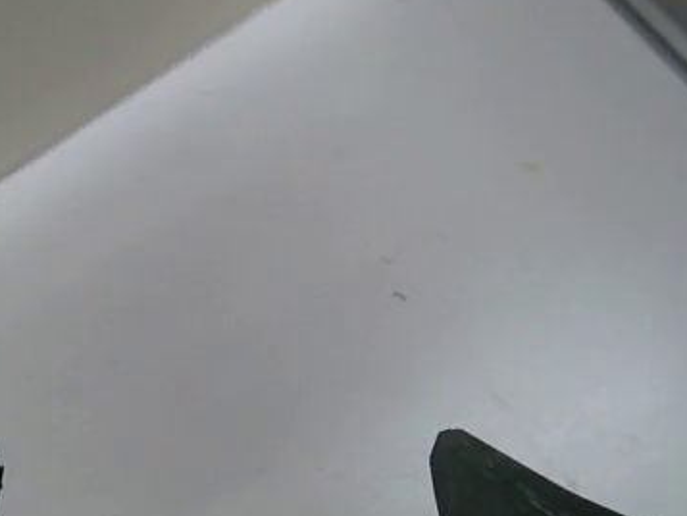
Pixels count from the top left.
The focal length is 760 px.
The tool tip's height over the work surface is 283 mm.
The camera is 421 mm above the work surface.
